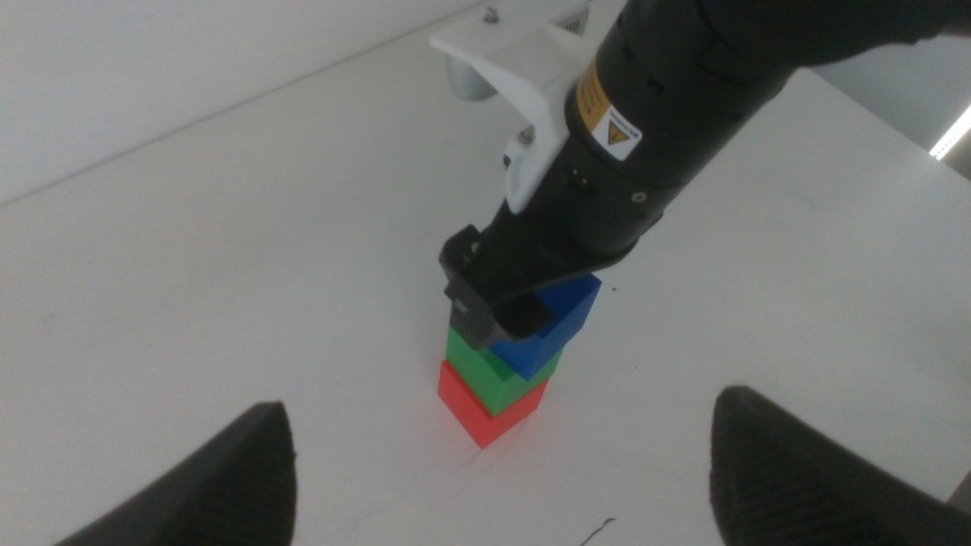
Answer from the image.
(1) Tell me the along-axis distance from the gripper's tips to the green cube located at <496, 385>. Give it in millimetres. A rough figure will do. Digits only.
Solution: 243
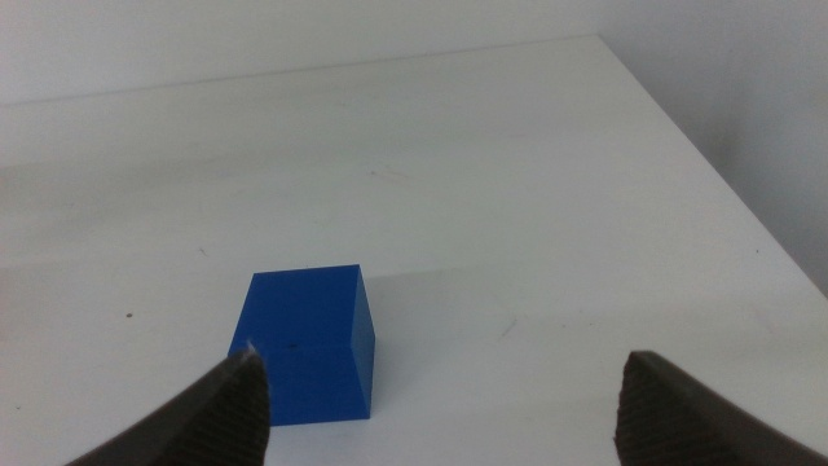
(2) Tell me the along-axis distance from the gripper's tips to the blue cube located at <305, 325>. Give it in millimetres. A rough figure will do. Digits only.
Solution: 121
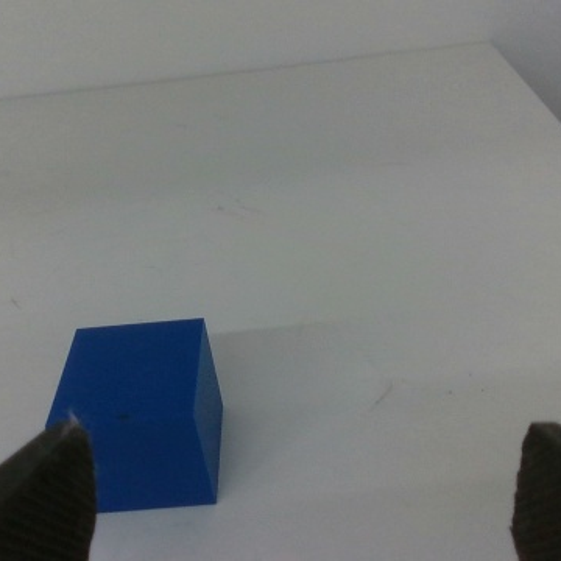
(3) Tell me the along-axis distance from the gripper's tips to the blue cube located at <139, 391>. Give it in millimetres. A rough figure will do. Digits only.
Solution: 120
